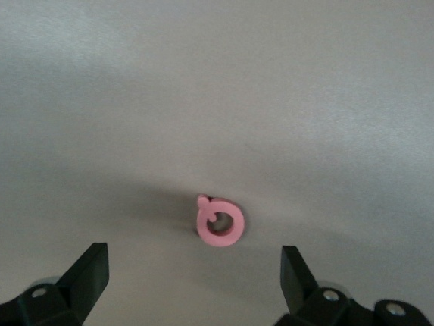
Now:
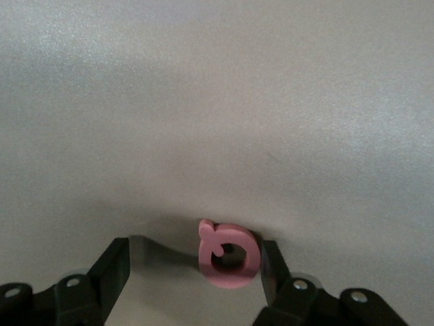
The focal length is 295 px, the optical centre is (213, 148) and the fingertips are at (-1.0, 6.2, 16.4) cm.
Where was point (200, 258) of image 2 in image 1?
[198, 223]
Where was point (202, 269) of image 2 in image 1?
[198, 230]
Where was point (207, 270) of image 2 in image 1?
[202, 231]
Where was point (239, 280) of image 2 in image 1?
[229, 240]
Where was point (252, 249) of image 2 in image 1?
[238, 216]
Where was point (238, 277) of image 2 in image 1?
[228, 237]
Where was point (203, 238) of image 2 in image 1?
[200, 208]
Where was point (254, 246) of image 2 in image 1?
[239, 214]
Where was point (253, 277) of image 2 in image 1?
[240, 238]
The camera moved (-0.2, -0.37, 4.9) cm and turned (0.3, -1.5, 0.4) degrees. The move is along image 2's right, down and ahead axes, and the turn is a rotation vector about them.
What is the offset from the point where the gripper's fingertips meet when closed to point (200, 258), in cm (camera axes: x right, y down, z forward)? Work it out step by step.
In image 1: (198, 223)
Lens distortion: small
With the camera's turn undone = (198, 223) rotated by (-0.3, 1.5, -0.4) degrees = (206, 225)
Shift in y = 225 - 258 = -33 px
Pixels from centre = 225 - 148 = 77 px
Depth = (focal length × move down - pixels from centre × move ahead) / shift = (295 × (-0.37) - 77 × 4.9) / (-33) = (-109.15 - 377.3) / (-33) = -486.45 / (-33) = 14.7 cm
Right of the camera = (x - centre x) × depth / focal length = (200 - 213) × 14.7 / 295 = -0.6 cm
Down from the camera = (y - centre y) × depth / focal length = (258 - 148) × 14.7 / 295 = 5.5 cm
Offset = (right, down, depth) - fingertips = (-0.6, 5.5, 14.7) - (-1.0, 6.2, 16.4) = (0.4, -0.7, -1.7) cm
Would closing now pinch that exact spot? yes
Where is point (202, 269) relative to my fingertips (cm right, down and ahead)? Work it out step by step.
In image 1: (198, 230)
Lens distortion: small
With the camera's turn undone = (198, 230) rotated by (-0.3, 1.5, -0.4) degrees = (206, 232)
Shift in y = 232 - 269 = -37 px
Pixels from centre = 232 - 148 = 84 px
Depth = (focal length × move down - pixels from centre × move ahead) / shift = (295 × (-0.37) - 84 × 4.9) / (-37) = (-109.15 - 411.6) / (-37) = -520.75 / (-37) = 14.1 cm
Right of the camera = (x - centre x) × depth / focal length = (202 - 213) × 14.1 / 295 = -0.5 cm
Down from the camera = (y - centre y) × depth / focal length = (269 - 148) × 14.1 / 295 = 5.8 cm
Offset = (right, down, depth) - fingertips = (-0.5, 5.8, 14.1) - (-1.0, 6.2, 16.4) = (0.5, -0.4, -2.3) cm
Would closing now pinch that exact spot? yes
